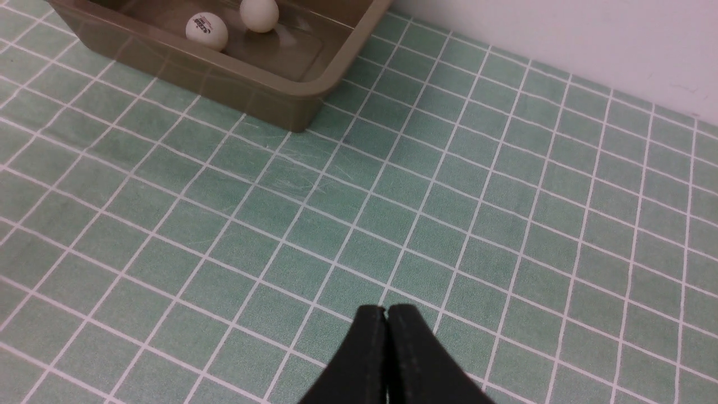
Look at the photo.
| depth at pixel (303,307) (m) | 0.400 |
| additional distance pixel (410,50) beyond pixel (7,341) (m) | 0.212 |
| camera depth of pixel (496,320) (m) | 0.416 |
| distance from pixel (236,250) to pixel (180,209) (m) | 0.062 |
